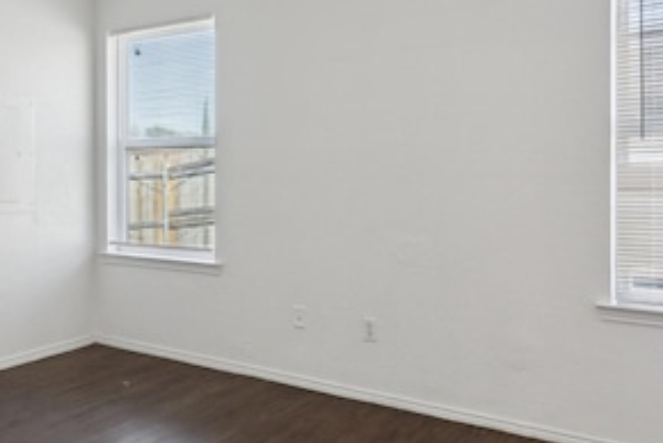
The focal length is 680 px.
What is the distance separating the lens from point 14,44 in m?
4.05

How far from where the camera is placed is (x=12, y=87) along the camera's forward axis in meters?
4.05

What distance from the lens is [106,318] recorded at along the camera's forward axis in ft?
15.7

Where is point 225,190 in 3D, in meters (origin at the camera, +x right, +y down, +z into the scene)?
(-0.68, -0.20, 4.26)

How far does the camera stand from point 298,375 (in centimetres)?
411

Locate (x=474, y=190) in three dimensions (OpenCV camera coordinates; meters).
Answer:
(0.67, -0.16, 3.60)

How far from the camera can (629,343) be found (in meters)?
3.34

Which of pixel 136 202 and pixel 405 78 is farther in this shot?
pixel 136 202

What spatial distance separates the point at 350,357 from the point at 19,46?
9.25 feet

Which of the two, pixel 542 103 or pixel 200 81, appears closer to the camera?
pixel 542 103

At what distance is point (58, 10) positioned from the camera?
171 inches

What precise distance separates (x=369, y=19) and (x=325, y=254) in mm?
1331

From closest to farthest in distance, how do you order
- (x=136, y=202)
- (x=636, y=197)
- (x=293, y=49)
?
(x=636, y=197) < (x=293, y=49) < (x=136, y=202)

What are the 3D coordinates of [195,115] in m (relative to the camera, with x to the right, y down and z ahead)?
(-0.92, -0.72, 4.46)

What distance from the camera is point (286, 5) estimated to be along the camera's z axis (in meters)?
4.00

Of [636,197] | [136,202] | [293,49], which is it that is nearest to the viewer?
[636,197]

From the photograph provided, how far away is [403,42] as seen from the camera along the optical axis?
371cm

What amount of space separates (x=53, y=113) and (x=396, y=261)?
247cm

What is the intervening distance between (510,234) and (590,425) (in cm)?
91

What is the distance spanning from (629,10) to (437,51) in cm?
84

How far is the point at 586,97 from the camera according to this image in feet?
11.0

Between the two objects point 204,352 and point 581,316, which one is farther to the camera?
point 204,352

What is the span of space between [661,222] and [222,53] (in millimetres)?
2496
